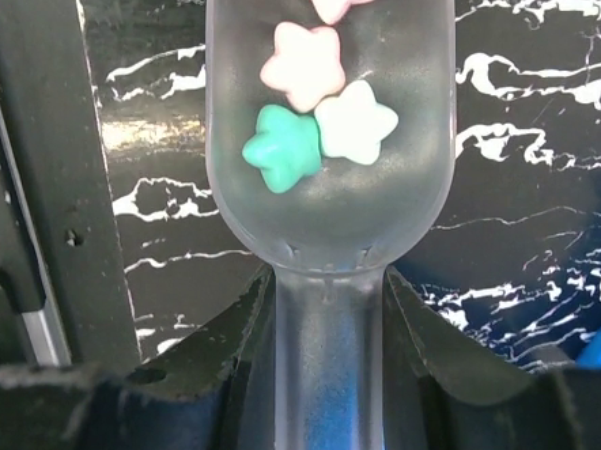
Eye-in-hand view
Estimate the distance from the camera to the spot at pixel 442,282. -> 34.3 cm.
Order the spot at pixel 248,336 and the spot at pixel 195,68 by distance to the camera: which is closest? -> The spot at pixel 248,336.
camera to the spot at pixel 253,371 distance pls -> 8.4 cm.
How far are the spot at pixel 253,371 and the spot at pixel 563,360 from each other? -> 43.3 cm.
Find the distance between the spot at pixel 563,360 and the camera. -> 44.0 cm.
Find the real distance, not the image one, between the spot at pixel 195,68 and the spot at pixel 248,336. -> 16.2 cm.
